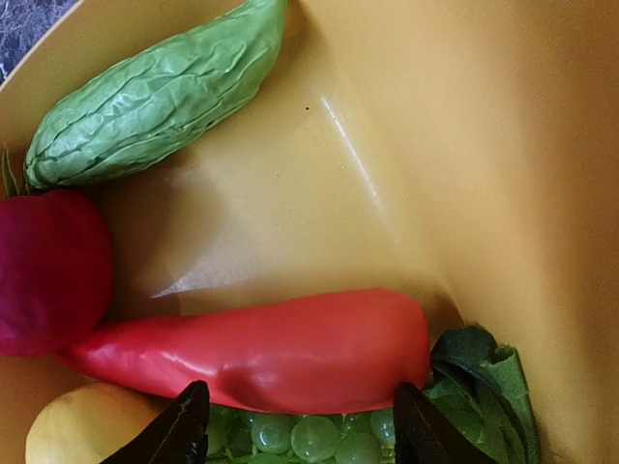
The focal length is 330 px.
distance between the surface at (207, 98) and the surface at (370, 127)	57 millimetres
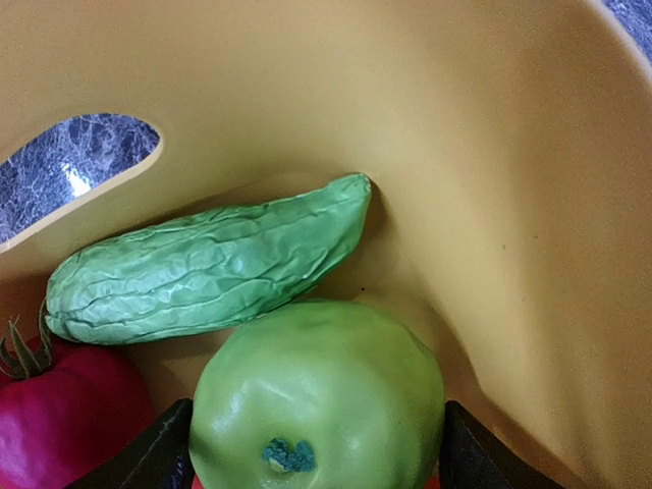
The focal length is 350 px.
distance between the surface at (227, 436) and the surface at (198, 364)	70 millimetres
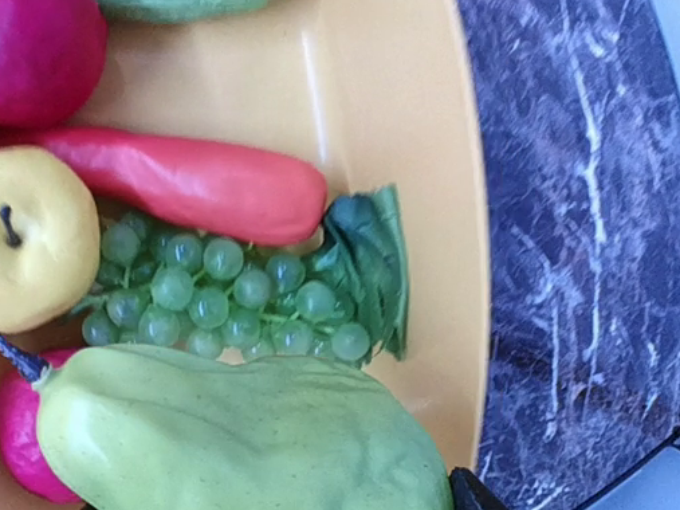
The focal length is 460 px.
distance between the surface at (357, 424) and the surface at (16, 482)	182 millimetres
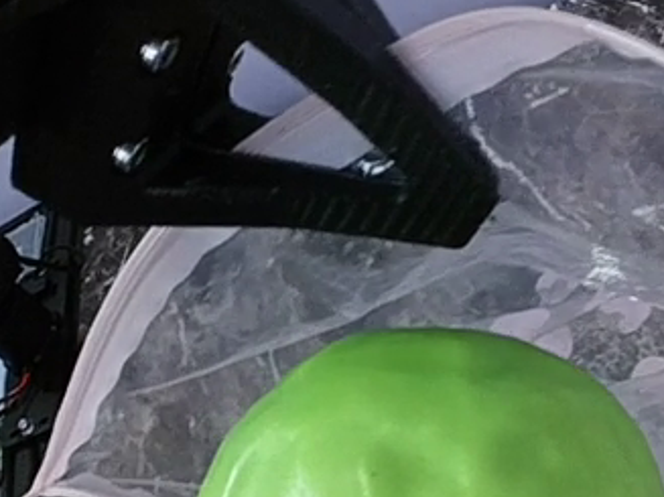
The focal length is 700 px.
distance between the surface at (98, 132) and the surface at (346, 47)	45 millimetres
